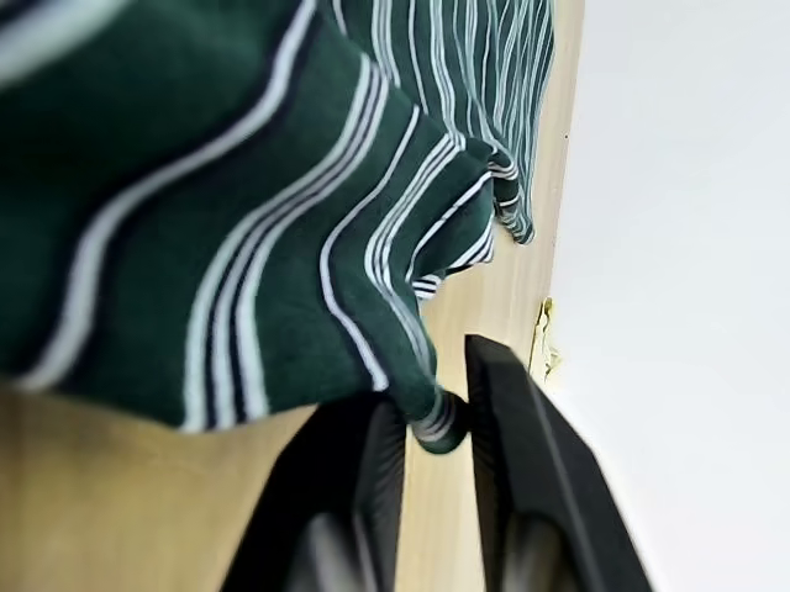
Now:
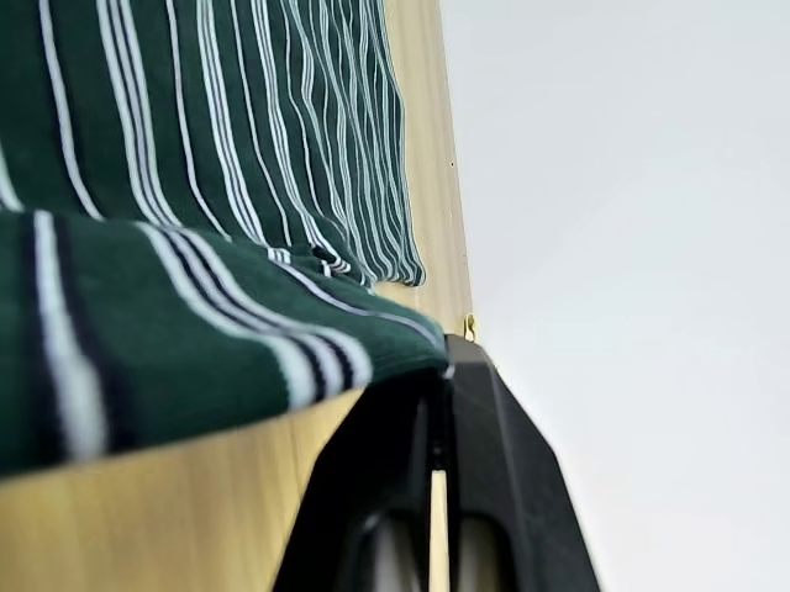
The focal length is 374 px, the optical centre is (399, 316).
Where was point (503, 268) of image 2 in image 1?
[620, 265]
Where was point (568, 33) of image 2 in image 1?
[762, 20]
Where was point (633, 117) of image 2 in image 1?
out of view
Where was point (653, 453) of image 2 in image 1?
[740, 504]
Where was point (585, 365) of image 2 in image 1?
[689, 391]
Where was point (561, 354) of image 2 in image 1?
[663, 373]
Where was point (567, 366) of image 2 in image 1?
[666, 388]
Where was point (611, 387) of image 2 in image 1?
[712, 423]
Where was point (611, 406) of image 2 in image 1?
[706, 442]
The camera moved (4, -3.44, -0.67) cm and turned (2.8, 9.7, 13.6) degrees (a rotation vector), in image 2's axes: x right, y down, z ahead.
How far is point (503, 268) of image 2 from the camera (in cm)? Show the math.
Match in image 1: (620, 265)
Lens distortion: small
Without the rotation = (620, 265) rotated by (-2.8, -9.7, -13.6) degrees = (527, 247)
Disparity in x = 527 - 503 = 24 px
Pixels from centre = 527 - 399 = 128 px
Depth = (focal length * move right - pixels from centre * move ahead) / disparity = (374 * 4 - 128 * (-0.67)) / 24 = (1496 - (-85.76)) / 24 = 1581.76 / 24 = 65.9 cm
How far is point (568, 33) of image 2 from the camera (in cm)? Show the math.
Match in image 1: (762, 20)
Lens distortion: too large to triangulate
Depth by eye: about 60.0 cm
